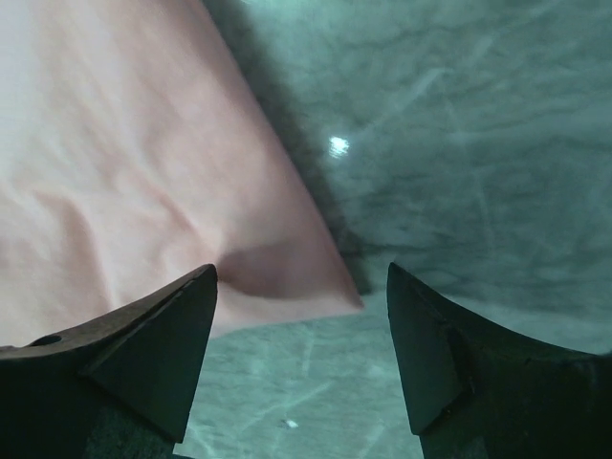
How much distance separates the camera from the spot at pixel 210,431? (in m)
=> Approximately 0.261 m.
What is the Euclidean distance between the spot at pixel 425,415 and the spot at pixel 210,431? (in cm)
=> It's about 21.4 cm.
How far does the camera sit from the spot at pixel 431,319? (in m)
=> The camera is 0.091 m from the spot at pixel 431,319.
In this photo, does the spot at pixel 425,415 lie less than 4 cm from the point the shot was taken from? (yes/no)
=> No
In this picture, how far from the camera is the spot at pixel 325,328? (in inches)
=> Roughly 7.0 in.
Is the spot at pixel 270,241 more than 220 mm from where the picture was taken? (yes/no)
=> No
